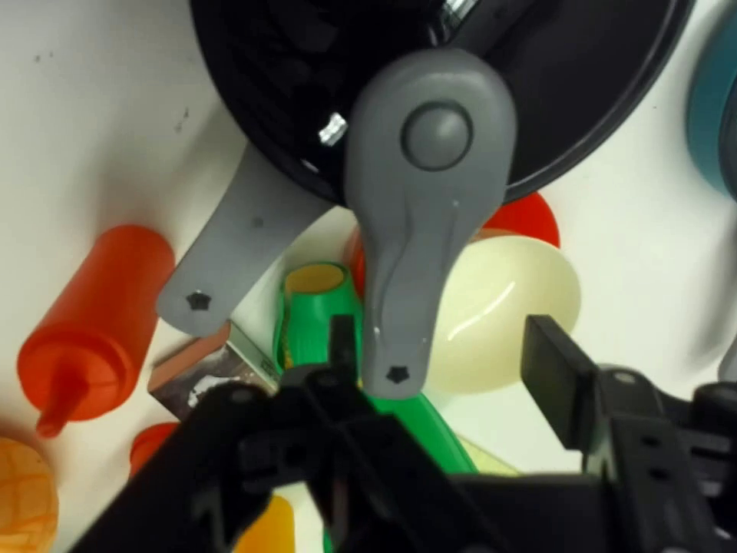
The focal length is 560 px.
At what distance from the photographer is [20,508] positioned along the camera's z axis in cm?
24.1

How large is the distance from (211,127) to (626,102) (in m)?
0.149

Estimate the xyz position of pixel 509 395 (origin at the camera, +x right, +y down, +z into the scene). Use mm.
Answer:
(80, 68, 327)

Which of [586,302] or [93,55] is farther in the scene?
[586,302]

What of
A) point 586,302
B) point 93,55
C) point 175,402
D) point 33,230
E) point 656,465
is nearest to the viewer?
point 656,465

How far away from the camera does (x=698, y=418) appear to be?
121mm

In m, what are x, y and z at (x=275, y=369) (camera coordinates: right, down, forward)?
(-0.046, 0.046, 0.278)

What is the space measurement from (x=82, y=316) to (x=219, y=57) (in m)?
0.090

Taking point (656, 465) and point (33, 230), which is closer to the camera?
point (656, 465)

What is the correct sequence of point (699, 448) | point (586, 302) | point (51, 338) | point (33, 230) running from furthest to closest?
point (586, 302)
point (33, 230)
point (51, 338)
point (699, 448)

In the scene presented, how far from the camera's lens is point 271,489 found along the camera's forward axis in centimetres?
11.8

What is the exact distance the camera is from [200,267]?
6.10 inches

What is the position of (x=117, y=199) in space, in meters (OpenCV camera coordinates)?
(-0.105, -0.032, 0.230)

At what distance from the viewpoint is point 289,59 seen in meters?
0.129

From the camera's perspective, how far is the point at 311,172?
142 mm

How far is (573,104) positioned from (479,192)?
0.044 m

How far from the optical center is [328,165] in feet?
0.467

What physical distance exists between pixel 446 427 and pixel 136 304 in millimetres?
157

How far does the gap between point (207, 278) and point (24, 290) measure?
13.8cm

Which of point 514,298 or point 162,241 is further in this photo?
point 514,298

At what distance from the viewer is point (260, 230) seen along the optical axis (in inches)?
6.05

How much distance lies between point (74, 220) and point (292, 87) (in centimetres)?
14.6

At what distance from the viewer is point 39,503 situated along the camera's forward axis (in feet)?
0.824
